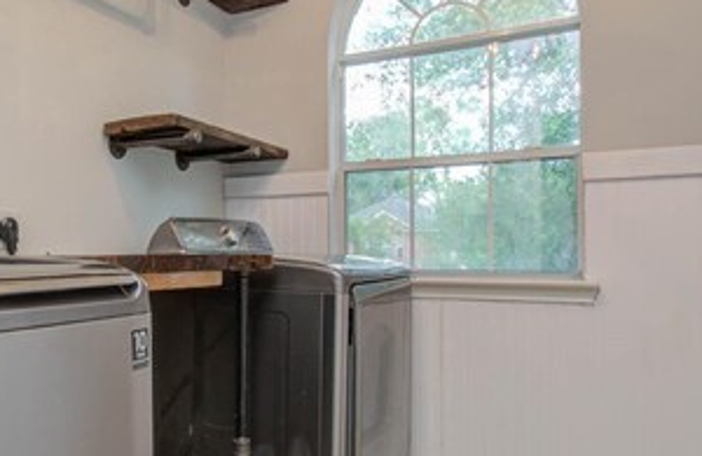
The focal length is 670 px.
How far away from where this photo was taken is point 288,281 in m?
1.99

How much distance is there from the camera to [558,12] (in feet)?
8.92

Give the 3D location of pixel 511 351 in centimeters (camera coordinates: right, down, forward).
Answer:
(55, 46, 260)

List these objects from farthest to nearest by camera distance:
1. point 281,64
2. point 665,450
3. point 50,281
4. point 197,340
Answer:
1. point 281,64
2. point 665,450
3. point 197,340
4. point 50,281

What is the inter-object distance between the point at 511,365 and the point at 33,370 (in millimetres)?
2025

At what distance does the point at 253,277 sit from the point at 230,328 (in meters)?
0.18

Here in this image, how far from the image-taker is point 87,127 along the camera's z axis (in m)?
2.16

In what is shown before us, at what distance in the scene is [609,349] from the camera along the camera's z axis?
2.51m

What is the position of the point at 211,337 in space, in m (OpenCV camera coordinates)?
(-0.45, 0.35, 2.06)

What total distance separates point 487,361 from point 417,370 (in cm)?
26

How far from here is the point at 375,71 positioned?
296cm

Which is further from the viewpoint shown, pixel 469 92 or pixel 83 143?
pixel 469 92

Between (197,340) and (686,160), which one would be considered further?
(686,160)

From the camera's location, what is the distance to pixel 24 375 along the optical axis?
851 millimetres

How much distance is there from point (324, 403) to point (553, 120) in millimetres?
1407

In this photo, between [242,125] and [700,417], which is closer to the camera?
[700,417]

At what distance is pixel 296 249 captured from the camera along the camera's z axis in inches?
117

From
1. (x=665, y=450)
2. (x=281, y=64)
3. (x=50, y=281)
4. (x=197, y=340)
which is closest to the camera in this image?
(x=50, y=281)

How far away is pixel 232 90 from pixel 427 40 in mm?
861

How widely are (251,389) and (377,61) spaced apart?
157 cm

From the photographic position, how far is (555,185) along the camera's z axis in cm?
267

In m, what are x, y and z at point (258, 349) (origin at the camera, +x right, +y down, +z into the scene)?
(-0.29, 0.37, 2.02)

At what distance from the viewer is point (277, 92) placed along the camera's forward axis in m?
3.00
